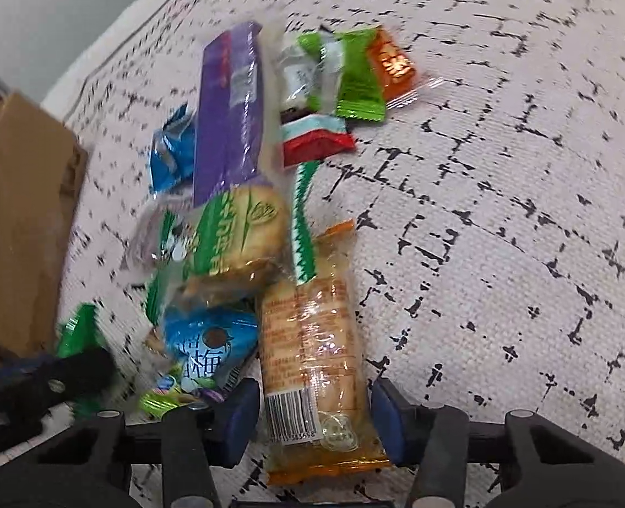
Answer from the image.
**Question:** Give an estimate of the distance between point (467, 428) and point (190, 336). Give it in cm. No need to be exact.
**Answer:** 11 centimetres.

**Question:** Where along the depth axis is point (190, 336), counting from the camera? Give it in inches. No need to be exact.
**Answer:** 6 inches.

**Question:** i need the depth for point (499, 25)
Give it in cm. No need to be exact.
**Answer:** 21 centimetres.

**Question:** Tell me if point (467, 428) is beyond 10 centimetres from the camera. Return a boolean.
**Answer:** False

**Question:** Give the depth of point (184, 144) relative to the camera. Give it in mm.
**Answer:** 231 millimetres.

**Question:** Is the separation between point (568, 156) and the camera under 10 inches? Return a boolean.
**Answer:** True

